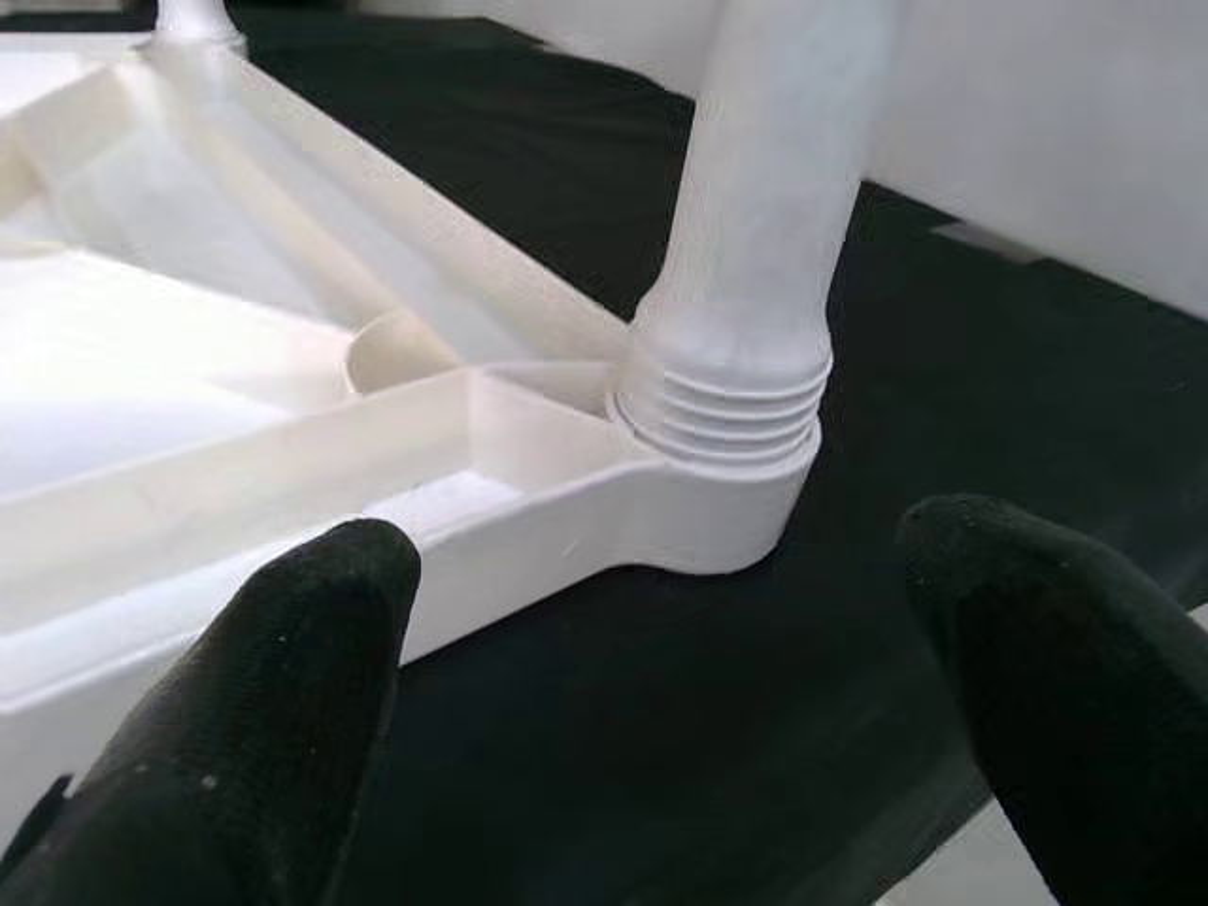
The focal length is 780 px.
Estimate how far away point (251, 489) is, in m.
0.170
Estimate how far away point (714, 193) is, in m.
0.165
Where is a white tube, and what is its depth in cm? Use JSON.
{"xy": [723, 376], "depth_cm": 18.2}
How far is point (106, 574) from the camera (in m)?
0.160
